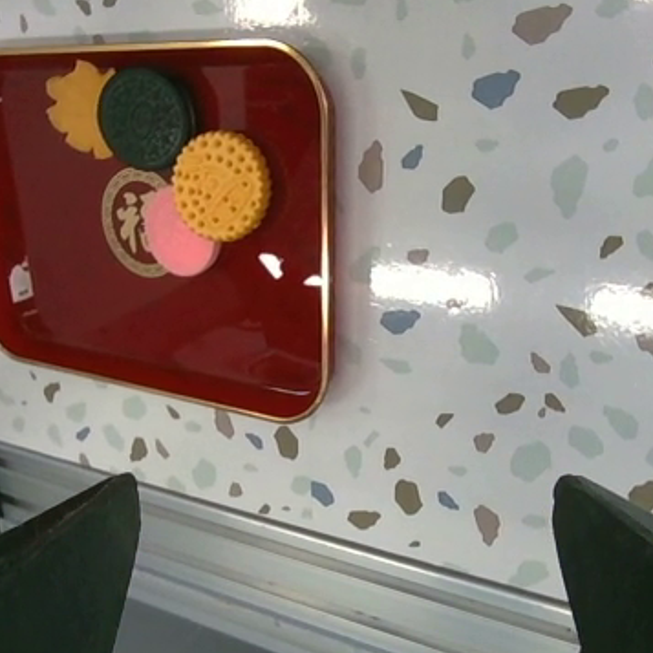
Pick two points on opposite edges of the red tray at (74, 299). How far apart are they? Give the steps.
True size ~ 17.3 cm
Opposite edges: (136, 44), (136, 383)
Size in the image = 383 - 44 = 339 px
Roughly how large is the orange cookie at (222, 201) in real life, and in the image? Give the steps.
True size ~ 4.6 cm
Opposite edges: (222, 132), (222, 240)
Size in the image = 240 - 132 = 108 px
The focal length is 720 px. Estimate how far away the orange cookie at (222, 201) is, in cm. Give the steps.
Depth = focal length * true size / size in the image = 720 * 4.6 / 108 = 30.7 cm
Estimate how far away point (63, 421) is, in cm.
46.0
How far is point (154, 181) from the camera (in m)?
0.36
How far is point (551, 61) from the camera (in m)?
0.26
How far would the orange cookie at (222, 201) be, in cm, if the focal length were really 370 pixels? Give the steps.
Depth = focal length * true size / size in the image = 370 * 4.6 / 108 = 15.8 cm
